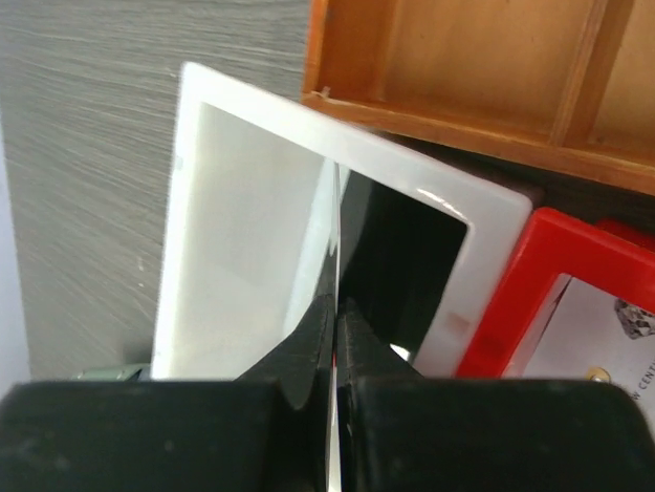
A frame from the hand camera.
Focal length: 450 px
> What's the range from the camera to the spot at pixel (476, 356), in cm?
Approx. 10.7 centimetres
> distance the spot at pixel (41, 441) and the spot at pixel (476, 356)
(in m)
Approx. 0.094 metres
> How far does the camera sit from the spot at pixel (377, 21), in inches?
Approx. 6.9 inches
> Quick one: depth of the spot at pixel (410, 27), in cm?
Approx. 17.8 centimetres
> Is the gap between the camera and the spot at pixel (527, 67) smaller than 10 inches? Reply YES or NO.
YES
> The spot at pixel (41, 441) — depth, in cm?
Approx. 3.2 centimetres
